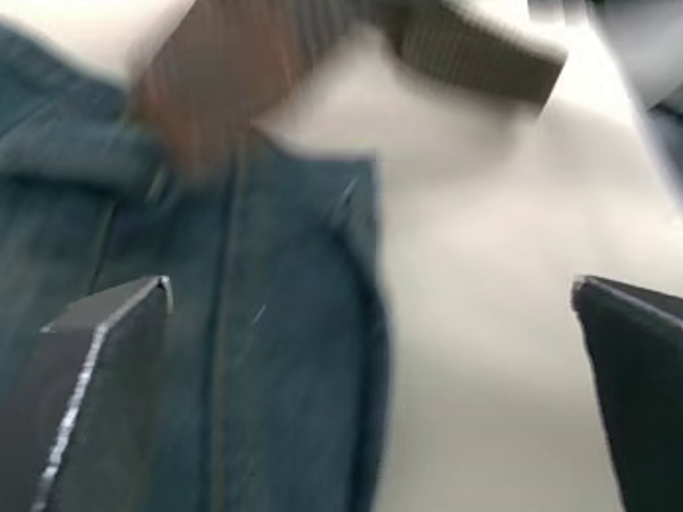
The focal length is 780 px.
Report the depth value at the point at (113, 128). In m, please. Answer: 0.251 m
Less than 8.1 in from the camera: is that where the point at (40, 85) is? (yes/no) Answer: no
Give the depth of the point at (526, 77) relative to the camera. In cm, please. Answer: 30.6 cm
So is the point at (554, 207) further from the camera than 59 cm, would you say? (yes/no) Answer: no
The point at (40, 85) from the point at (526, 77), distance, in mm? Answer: 186 mm
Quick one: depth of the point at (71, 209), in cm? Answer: 22.8 cm
